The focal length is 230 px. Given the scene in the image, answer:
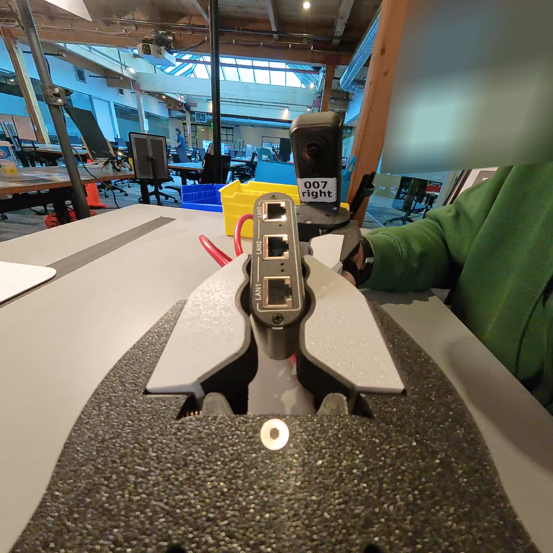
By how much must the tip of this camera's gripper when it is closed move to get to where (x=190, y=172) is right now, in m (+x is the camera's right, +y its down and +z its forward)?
(-1.654, -1.981, 4.305)

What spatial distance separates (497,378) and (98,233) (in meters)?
0.681

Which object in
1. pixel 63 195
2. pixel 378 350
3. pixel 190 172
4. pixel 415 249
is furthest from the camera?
pixel 190 172

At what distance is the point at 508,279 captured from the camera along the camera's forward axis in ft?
0.847

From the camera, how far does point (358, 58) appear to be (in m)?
3.999

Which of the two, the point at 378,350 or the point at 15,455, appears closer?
the point at 378,350

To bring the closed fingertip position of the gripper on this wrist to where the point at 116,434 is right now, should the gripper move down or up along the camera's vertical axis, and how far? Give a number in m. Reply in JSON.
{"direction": "down", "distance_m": 0.046}

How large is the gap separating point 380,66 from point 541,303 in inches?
70.47

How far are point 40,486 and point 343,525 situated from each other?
0.630ft

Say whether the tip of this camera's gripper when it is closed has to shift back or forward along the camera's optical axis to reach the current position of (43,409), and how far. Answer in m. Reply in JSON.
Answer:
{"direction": "forward", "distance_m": 0.027}

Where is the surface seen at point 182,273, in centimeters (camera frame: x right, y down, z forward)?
(-15.1, -0.5, 37.2)

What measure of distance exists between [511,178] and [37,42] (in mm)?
870

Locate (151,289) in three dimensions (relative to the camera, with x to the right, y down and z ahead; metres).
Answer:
(-0.175, 0.017, 0.324)

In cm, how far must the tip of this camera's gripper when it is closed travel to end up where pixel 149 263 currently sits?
32.8

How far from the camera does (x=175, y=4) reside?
4.222 metres

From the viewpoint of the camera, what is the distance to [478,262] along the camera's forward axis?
29.3 cm

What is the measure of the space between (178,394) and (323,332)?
4.7 centimetres

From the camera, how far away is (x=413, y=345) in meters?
0.074

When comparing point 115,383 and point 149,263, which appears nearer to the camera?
point 115,383

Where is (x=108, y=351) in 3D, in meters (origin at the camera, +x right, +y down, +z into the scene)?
(-0.161, 0.072, 0.223)

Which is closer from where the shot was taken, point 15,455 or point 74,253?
point 15,455

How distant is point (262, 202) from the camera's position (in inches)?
4.68

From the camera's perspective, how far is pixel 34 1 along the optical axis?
425.3cm

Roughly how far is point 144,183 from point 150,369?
11.436 feet

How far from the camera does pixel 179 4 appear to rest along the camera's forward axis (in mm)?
4223

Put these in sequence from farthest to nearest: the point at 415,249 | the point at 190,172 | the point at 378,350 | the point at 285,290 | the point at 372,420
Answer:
the point at 190,172
the point at 415,249
the point at 285,290
the point at 378,350
the point at 372,420

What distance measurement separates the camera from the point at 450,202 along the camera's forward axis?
2.118ft
